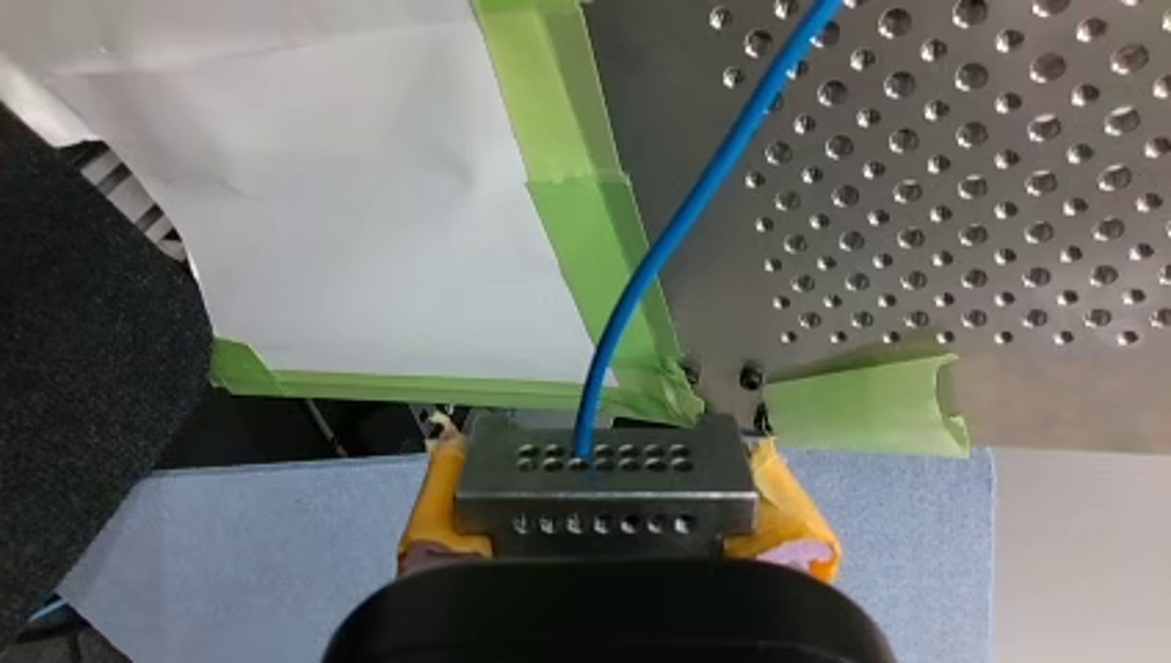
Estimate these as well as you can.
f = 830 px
<question>Is the green tape @ (x=876, y=407) closer to the image's left edge than to its right edge?</question>
<answer>no</answer>
<question>If you cropped rows off the bottom of the photo one at a time, which of the perforated metal block @ (x=937, y=216) or the green tape @ (x=876, y=407) would disappear first?</question>
<answer>the green tape</answer>
